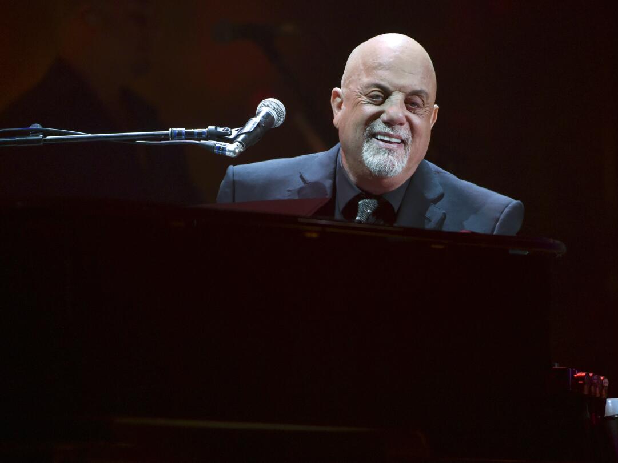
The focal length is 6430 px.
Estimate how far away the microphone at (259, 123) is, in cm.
1006.8
